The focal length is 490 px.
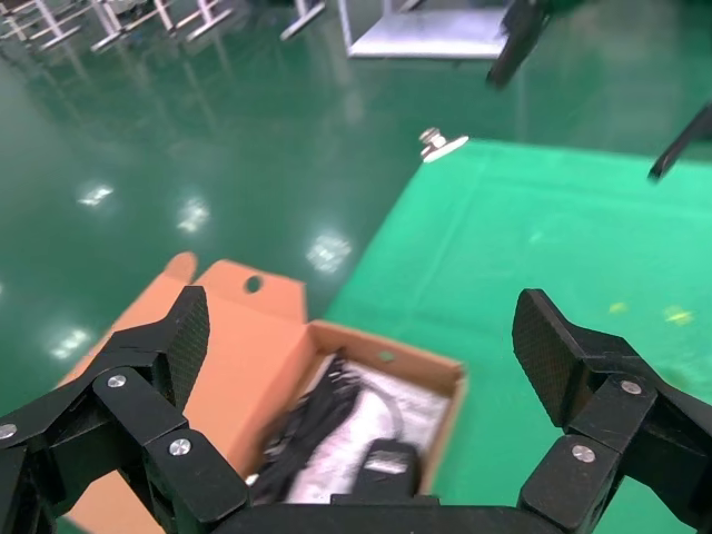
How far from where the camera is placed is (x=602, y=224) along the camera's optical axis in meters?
0.609

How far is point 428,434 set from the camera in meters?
0.459

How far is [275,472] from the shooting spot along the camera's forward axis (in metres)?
0.455

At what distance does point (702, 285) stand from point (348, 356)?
383 mm

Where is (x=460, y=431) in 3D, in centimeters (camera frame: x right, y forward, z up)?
(10.0, 46.8, -15.8)

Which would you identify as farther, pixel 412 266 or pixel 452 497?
pixel 412 266

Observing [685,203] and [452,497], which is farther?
[685,203]

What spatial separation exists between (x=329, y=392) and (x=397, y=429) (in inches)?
3.09

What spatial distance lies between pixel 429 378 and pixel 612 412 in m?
0.395

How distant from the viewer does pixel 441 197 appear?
70.4 cm

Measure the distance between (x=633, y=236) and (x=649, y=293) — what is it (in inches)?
3.46

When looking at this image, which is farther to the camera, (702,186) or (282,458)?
(702,186)

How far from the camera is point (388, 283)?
611 mm

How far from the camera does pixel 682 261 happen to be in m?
0.550

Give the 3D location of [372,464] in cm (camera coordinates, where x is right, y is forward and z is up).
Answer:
(1.4, 41.9, -17.2)

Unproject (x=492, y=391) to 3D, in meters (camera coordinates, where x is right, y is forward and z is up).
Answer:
(0.136, 0.490, -0.125)

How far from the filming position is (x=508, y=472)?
1.428 ft

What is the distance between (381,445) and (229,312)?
0.235 meters

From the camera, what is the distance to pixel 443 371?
468 mm

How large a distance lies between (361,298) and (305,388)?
141 mm

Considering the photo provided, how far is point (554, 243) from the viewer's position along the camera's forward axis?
0.603m
